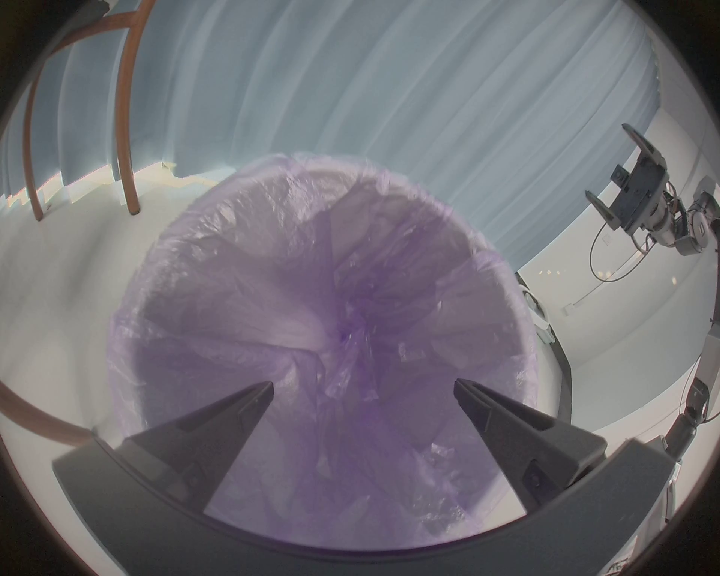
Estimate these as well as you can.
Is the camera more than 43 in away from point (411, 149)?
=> no
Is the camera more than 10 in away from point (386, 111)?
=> yes
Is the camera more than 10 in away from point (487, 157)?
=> yes
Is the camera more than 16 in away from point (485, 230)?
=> yes
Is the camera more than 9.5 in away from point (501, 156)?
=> yes
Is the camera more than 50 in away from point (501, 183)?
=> no
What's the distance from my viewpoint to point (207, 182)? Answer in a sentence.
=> I'd say 15.5 in.
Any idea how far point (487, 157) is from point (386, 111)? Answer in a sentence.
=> My estimate is 15.7 in.
